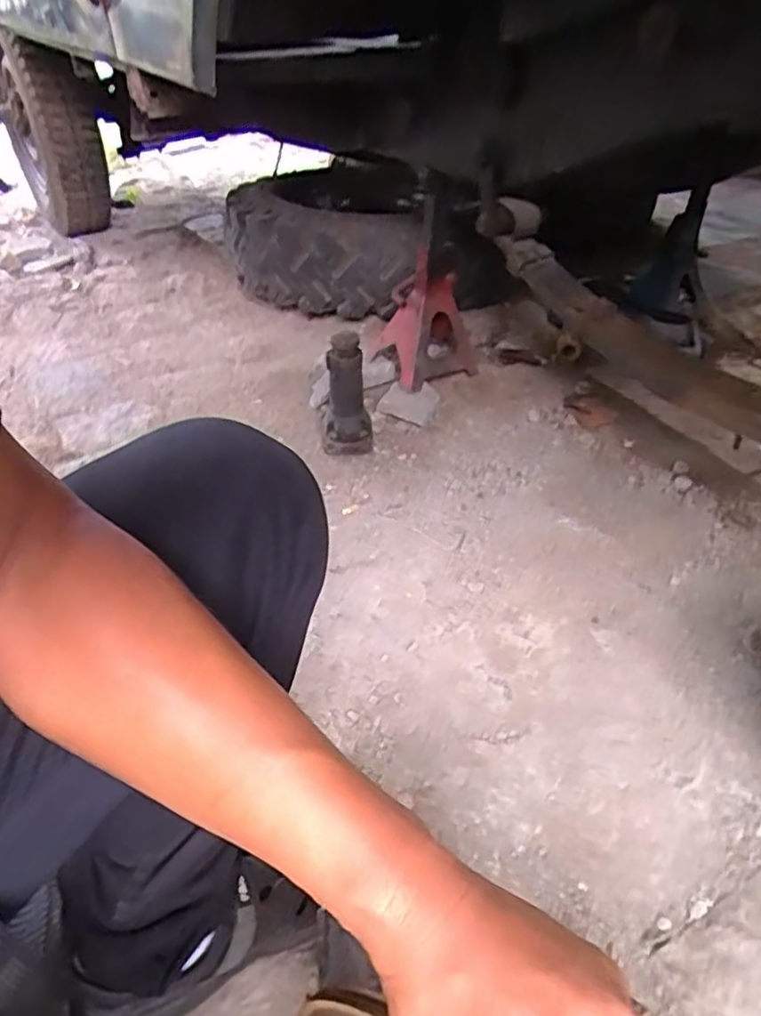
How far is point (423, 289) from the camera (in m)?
1.131
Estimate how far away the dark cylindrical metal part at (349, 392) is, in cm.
106.7
